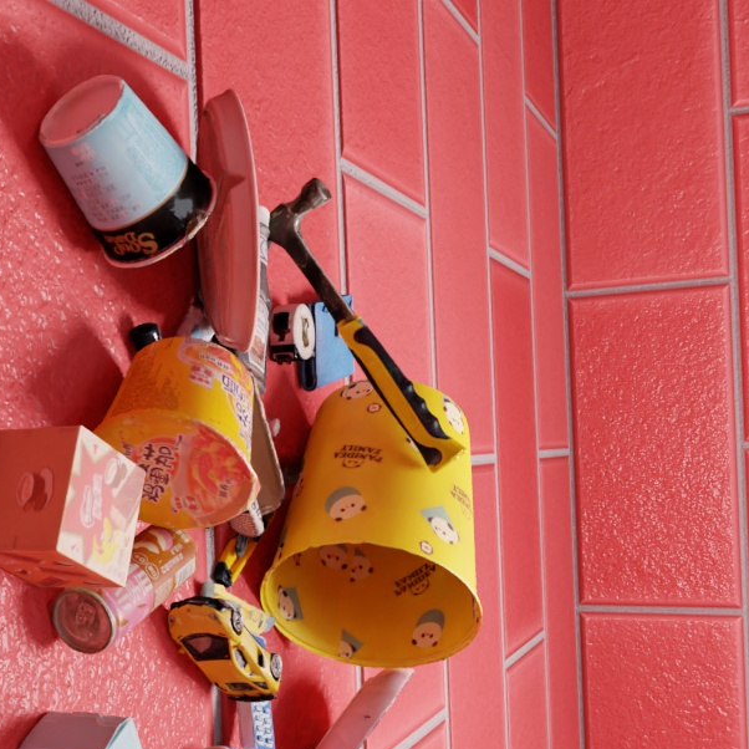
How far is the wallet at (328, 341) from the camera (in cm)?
137.1
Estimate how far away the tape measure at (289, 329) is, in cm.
127.5
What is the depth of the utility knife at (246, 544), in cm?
119.5
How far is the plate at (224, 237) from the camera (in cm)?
101.3
